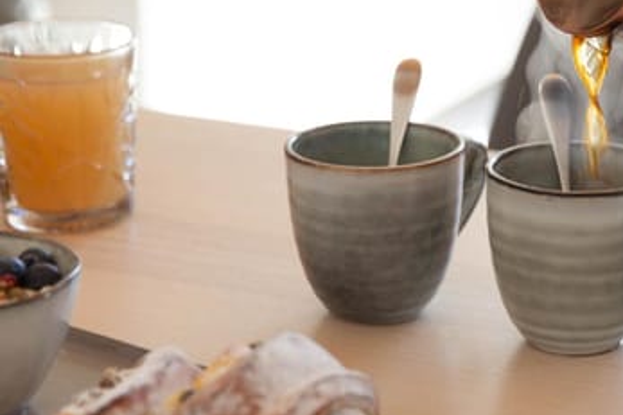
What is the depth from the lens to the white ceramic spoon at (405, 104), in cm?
103.9
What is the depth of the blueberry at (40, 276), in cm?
85.4
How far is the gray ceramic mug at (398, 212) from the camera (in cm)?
99.2
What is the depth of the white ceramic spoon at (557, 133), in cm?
100.5
